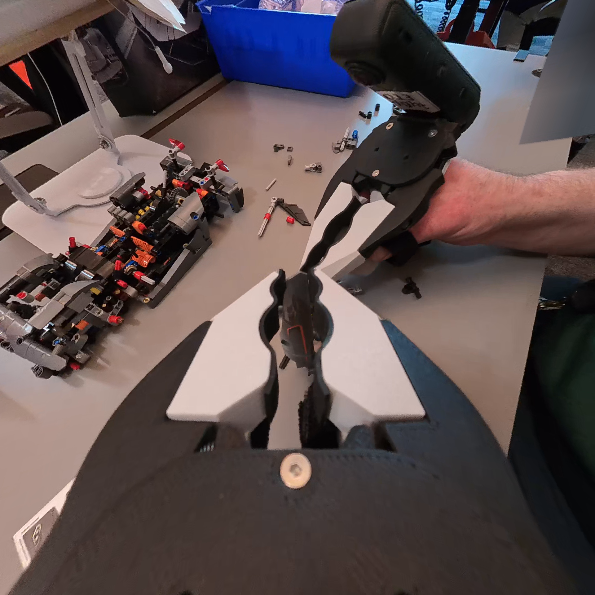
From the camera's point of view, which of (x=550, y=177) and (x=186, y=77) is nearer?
(x=550, y=177)

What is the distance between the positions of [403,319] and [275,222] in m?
0.188

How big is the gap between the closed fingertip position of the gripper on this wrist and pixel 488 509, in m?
0.124

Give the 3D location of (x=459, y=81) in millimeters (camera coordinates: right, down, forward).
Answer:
(100, -133, 154)

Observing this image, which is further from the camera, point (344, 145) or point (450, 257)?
point (344, 145)

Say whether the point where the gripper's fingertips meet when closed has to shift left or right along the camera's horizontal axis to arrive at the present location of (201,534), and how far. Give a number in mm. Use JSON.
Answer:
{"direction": "left", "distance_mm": 16}

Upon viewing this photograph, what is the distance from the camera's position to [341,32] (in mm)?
134

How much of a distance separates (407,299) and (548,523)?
219 mm

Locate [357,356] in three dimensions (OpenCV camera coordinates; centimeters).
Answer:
(1.9, 1.9, 7.9)

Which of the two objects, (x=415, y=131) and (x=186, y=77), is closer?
(x=415, y=131)

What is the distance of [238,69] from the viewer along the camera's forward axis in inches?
18.85

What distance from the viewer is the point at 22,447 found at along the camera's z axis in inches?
8.09

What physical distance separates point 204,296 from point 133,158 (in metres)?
0.286

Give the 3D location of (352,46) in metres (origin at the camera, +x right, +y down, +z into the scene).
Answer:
(0.029, -0.130, 0.129)

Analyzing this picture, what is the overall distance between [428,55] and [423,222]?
0.099m

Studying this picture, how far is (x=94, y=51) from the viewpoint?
14.87 inches

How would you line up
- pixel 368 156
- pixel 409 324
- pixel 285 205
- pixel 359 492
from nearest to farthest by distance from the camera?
pixel 359 492 → pixel 368 156 → pixel 409 324 → pixel 285 205

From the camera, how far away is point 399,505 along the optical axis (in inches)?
1.75

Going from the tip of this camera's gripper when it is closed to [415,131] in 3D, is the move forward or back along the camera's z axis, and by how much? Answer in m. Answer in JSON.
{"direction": "forward", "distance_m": 0.029}

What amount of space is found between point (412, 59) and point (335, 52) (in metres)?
0.042

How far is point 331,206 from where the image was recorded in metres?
0.218

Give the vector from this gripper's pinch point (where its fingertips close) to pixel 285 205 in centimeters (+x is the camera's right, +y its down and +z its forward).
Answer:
(-1.6, -10.2, 16.8)

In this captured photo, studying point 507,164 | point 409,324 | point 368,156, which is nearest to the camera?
point 368,156

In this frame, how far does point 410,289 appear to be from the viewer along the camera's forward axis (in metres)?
0.251

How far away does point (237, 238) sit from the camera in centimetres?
30.3

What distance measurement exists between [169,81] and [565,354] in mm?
681

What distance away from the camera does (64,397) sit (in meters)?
0.223
